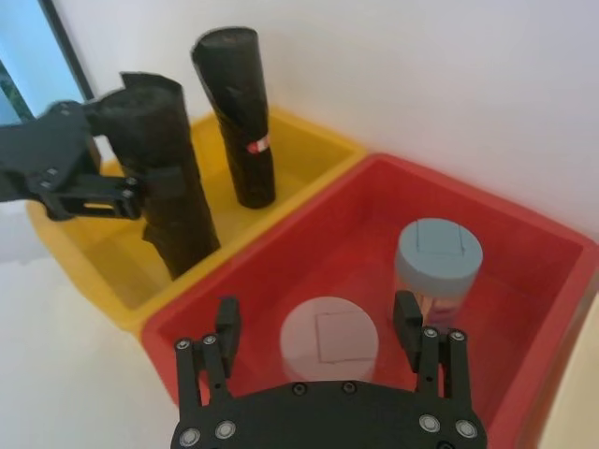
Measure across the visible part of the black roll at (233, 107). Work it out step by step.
Physical span ≈ 15.8 cm
Opposite edges: (222, 28), (247, 206)
Span in pixels = √((247 - 222)² + (206 - 28)²) = 180 px
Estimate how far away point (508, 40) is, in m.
0.224
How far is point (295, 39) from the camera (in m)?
0.332
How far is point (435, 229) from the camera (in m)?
0.230
